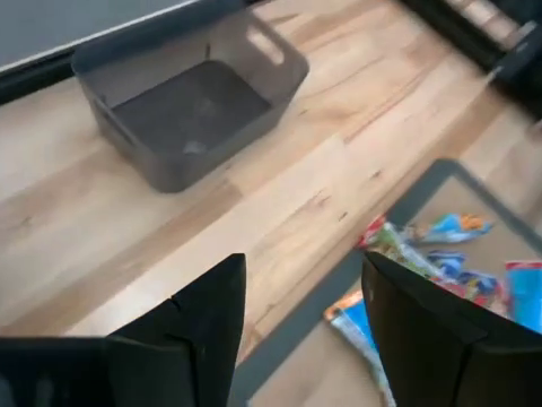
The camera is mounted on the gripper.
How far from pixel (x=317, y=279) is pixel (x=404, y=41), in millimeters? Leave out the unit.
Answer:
433
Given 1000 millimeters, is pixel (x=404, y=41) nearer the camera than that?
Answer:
Yes
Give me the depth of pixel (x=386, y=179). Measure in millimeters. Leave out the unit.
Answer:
444
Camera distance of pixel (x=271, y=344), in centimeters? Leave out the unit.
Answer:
32.5
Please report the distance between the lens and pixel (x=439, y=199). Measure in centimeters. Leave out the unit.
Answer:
45.0
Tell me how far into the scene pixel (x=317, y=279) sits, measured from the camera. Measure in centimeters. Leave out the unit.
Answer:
36.3
